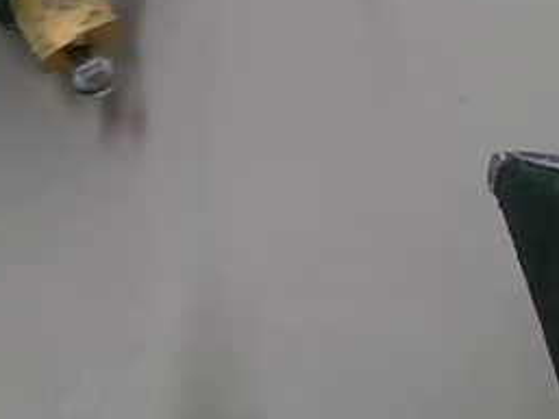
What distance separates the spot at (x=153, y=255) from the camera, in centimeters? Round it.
~20 centimeters
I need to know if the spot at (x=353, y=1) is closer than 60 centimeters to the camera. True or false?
True
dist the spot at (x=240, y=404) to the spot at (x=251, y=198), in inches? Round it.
~2 inches
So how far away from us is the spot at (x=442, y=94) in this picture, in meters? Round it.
~0.23 meters
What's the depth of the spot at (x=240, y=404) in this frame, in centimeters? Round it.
~19 centimeters
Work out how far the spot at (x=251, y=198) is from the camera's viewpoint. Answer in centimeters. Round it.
~21 centimeters
